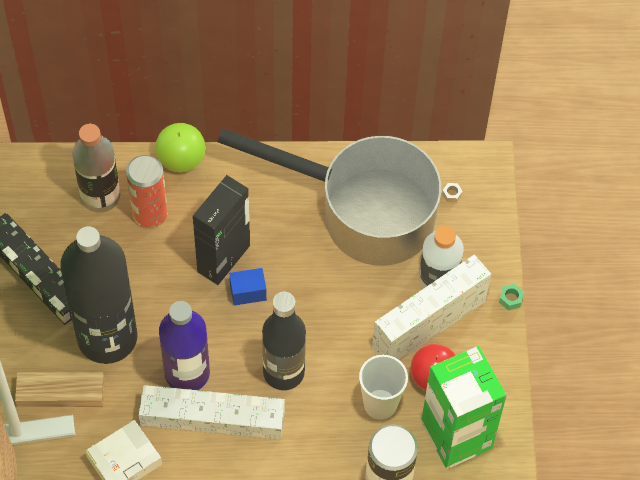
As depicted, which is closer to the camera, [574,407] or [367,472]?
[367,472]

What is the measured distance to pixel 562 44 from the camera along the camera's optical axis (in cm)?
375.1

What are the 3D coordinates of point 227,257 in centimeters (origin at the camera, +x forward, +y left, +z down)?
(278.5, 13.4, 2.5)

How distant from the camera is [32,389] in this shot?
271.4 cm

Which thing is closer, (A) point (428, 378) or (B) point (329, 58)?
(A) point (428, 378)

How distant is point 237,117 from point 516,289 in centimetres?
75.6

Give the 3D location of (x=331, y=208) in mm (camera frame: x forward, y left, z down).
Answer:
(2775, -17, -46)

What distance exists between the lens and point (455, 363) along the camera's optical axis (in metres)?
2.555

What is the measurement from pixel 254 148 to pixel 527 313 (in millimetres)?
872

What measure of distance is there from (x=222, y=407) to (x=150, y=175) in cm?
35.0

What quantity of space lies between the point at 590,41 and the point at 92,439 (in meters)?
1.509

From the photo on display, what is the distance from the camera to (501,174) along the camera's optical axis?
2916mm

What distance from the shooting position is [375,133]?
3.413 m

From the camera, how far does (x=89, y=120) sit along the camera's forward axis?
11.017 feet

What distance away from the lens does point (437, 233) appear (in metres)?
2.717

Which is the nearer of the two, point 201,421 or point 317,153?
point 201,421

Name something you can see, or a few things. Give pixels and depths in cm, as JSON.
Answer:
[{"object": "can", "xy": [147, 191], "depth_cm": 275.9}, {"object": "box", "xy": [212, 412], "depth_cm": 268.3}]

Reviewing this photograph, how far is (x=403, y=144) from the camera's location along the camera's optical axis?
2.837 metres
